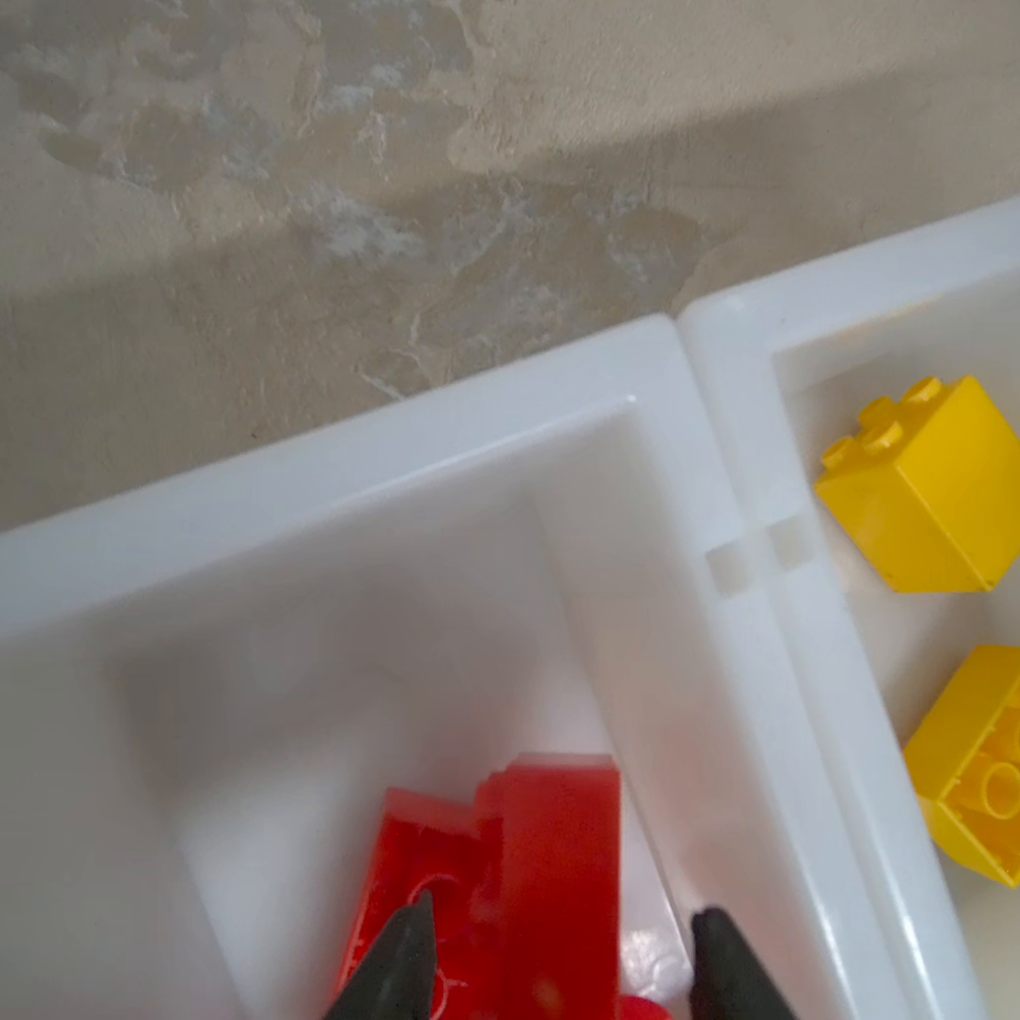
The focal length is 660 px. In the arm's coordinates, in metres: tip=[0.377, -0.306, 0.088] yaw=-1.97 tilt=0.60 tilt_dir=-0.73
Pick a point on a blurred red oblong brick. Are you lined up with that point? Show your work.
Blurred red oblong brick: pixel (560, 973)
Going straight down, the gripper lands at: (555, 937)
Error right in the image ≈ 0.001 m
Error up in the image ≈ -0.005 m
Image right, in the arm's axes = (cos(yaw), sin(yaw)) = (cos(-1.97), sin(-1.97)) = (-0.389, -0.921)
Image up, in the arm's axes = (-sin(yaw), cos(yaw)) = (0.921, -0.389)
Move = error right · image right + error up · image up = 0.001 · (-0.389, -0.921) + (-0.005) · (0.921, -0.389) = (-0.005, 0.001) m
New position = tip + move = (0.377, -0.306) + (-0.005, 0.001) = (0.372, -0.305) m
Length of the move = √((-0.005)² + 0.001²) = 0.005 m
Lined up (within 0.02 m)? 0.005 < 0.02, so yes
